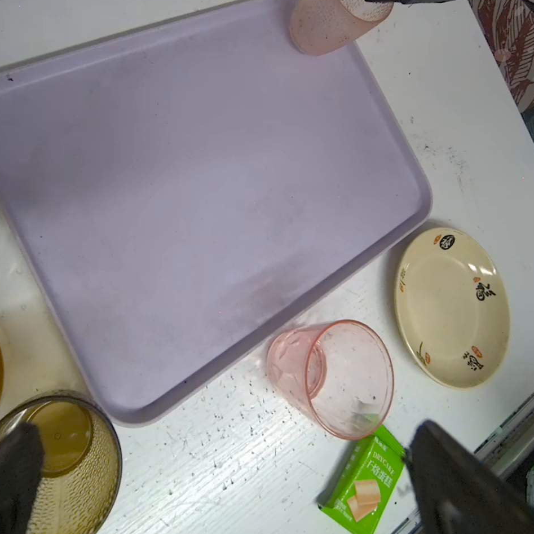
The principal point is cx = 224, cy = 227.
**Question:** Relative to the camera, where is the green snack packet? Axes are x right, y down, z forward; units are centimetres.
**Answer:** (11.1, 21.3, 31.5)

